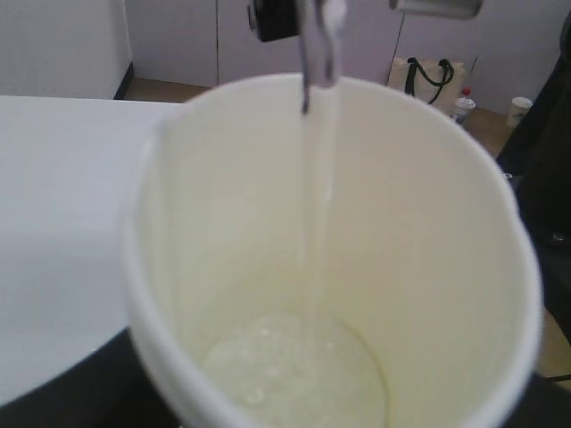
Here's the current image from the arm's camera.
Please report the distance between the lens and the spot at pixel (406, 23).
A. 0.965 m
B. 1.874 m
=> B.
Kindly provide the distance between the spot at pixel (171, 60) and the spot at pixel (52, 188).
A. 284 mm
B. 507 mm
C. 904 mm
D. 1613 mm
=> D.
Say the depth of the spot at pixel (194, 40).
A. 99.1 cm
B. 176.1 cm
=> B.
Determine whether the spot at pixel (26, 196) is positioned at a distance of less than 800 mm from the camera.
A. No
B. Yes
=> B.
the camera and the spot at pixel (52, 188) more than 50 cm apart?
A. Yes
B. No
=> B.
